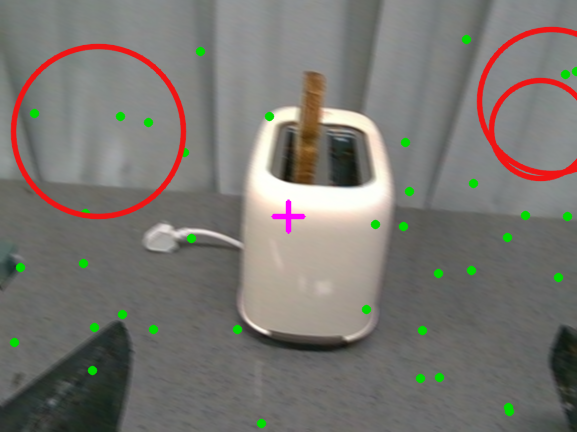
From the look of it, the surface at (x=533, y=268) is 62 centimetres from the camera.
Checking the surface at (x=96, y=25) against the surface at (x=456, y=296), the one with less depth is the surface at (x=456, y=296).
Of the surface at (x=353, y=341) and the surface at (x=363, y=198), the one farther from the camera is the surface at (x=353, y=341).
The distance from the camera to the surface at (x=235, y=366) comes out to 45 centimetres.
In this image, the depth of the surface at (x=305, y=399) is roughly 42 centimetres.
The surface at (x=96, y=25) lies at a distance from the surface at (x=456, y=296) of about 54 centimetres.
